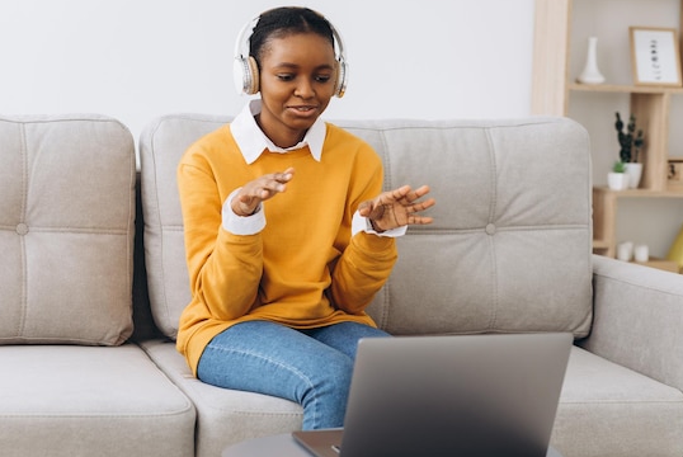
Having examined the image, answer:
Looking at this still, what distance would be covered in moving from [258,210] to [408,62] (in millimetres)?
1952

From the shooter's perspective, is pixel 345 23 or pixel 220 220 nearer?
pixel 220 220

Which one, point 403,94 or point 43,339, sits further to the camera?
point 403,94

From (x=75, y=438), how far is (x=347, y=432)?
647mm

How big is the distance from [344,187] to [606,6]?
214cm

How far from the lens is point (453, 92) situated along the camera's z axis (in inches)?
147

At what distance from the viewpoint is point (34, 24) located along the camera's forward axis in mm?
3339

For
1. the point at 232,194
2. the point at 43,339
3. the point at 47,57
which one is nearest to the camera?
the point at 232,194

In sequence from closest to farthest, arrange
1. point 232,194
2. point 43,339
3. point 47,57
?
point 232,194
point 43,339
point 47,57

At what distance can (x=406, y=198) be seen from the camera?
1872 mm

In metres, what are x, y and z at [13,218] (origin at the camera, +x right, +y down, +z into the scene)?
(-0.66, -0.02, 2.20)

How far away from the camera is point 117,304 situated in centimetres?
221

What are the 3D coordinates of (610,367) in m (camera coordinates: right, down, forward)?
(0.54, 0.28, 2.17)

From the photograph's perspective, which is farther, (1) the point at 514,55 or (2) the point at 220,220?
(1) the point at 514,55

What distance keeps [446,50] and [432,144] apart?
142cm

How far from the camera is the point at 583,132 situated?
2.45m

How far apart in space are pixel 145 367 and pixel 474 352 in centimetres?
92

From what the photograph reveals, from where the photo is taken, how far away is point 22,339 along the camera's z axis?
2.18m

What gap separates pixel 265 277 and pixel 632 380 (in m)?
0.72

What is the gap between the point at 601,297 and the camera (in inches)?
93.7

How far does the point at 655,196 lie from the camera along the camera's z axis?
377cm

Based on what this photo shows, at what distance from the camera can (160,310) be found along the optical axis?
2232mm

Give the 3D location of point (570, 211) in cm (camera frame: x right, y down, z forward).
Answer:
(51, -4, 240)
